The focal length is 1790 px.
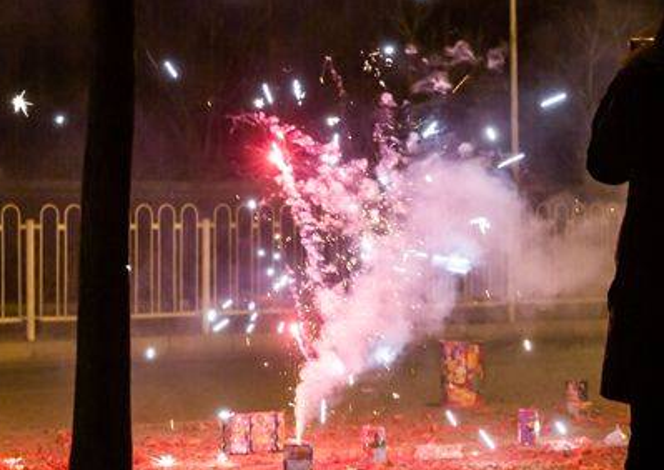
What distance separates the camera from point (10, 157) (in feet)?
116

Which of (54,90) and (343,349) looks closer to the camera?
(343,349)

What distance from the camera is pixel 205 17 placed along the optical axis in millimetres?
36720

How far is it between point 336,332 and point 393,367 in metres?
2.86

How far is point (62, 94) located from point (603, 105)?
3269 cm

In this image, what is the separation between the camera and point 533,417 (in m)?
10.1

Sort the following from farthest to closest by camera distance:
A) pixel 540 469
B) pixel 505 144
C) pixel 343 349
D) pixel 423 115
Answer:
pixel 505 144, pixel 423 115, pixel 343 349, pixel 540 469

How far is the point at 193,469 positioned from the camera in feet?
29.7

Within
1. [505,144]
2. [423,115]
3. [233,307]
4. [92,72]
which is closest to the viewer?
[92,72]

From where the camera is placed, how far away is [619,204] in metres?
24.5

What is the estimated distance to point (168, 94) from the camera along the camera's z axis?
36535 millimetres

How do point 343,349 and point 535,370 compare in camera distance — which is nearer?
point 343,349

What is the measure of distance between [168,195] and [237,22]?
13.2 meters

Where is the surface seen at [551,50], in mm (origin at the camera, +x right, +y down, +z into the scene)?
(5619, -4705, 45581)

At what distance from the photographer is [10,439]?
1071 centimetres

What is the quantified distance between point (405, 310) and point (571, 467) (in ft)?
18.4

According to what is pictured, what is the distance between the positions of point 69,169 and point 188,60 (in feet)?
11.8

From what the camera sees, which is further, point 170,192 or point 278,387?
point 170,192

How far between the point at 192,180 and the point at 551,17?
1711 cm

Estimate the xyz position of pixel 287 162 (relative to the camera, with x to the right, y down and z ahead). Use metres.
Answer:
(-0.36, -0.59, 14.50)

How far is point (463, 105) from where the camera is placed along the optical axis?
1445 inches

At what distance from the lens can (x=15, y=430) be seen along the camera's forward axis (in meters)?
11.2

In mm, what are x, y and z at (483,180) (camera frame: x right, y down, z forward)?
(1735, -620, 20482)
